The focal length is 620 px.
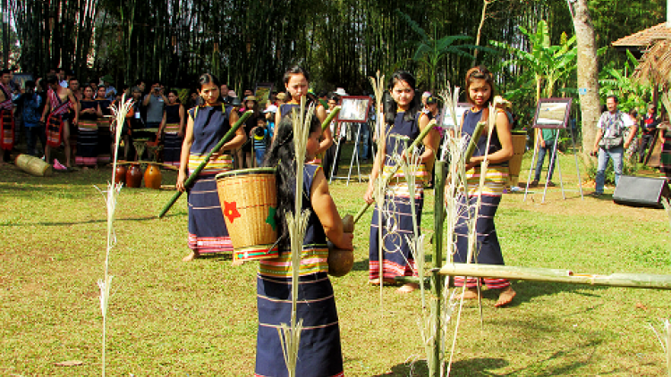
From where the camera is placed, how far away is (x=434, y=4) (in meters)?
20.8

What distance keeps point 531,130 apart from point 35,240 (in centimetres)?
1941

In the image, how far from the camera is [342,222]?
112 inches

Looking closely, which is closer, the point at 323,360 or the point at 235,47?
the point at 323,360

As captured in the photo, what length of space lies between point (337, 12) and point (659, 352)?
19.0 meters

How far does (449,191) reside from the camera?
2.52m

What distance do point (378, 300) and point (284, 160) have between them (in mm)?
2257

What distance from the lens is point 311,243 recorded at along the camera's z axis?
111 inches

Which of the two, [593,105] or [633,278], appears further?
[593,105]

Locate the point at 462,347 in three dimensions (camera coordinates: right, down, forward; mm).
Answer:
(778, 976, 3791)

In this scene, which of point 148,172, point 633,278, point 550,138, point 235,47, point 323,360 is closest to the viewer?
point 633,278

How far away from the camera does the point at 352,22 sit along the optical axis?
863 inches

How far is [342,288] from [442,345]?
263cm

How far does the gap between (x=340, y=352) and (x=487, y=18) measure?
2079cm

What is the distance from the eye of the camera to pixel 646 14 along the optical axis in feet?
83.6

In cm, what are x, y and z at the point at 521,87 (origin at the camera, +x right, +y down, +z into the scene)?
(657, -359, 2181)

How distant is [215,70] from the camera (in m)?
17.0

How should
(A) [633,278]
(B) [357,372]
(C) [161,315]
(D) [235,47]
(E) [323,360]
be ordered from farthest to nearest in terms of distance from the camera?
(D) [235,47], (C) [161,315], (B) [357,372], (E) [323,360], (A) [633,278]

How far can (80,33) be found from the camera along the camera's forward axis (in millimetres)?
14977

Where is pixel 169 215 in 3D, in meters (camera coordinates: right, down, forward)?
(-2.18, 0.36, 8.09)

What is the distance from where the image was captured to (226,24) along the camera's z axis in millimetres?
17344

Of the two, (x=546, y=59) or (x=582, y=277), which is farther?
(x=546, y=59)

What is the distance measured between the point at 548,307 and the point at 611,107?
7.42 metres
